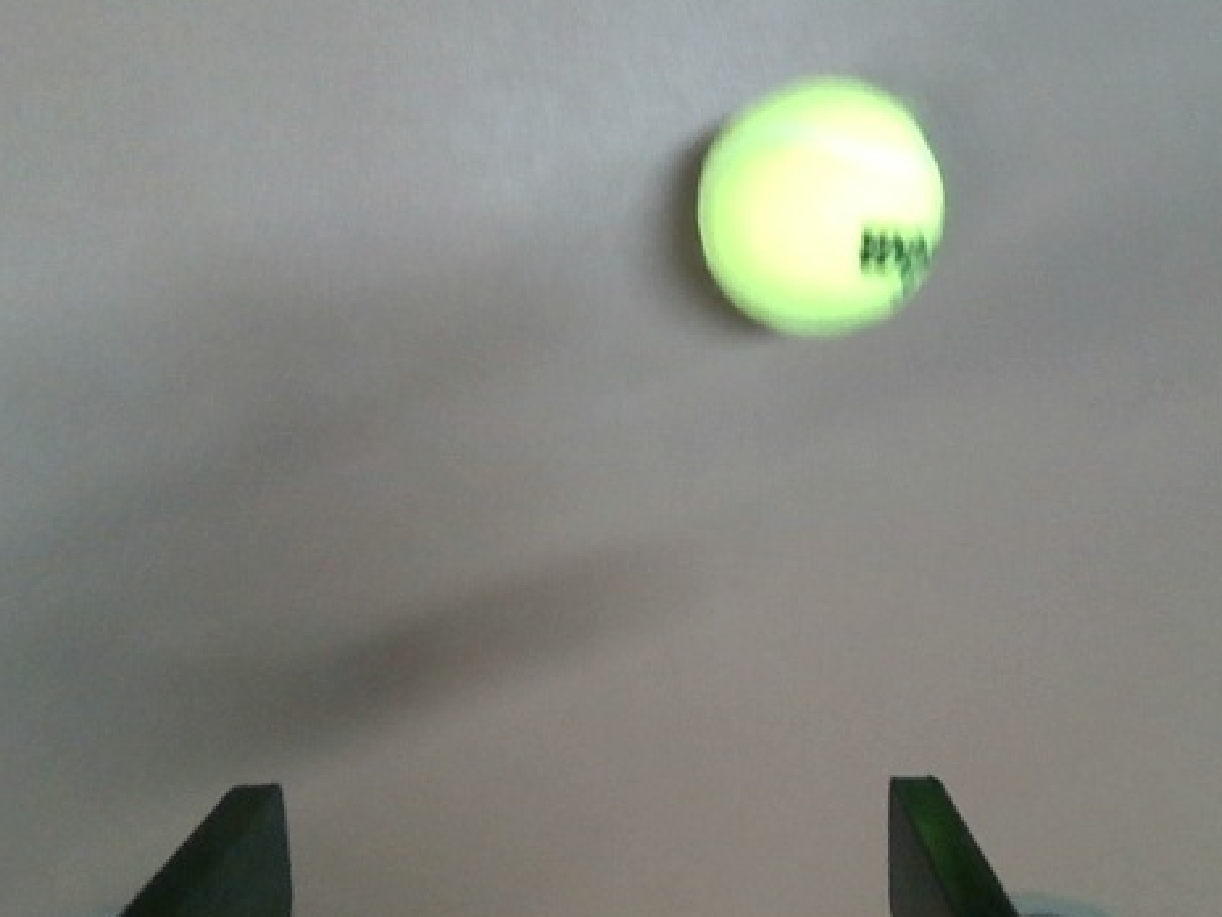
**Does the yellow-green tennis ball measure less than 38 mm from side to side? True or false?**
false

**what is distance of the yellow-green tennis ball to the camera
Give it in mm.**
256 mm

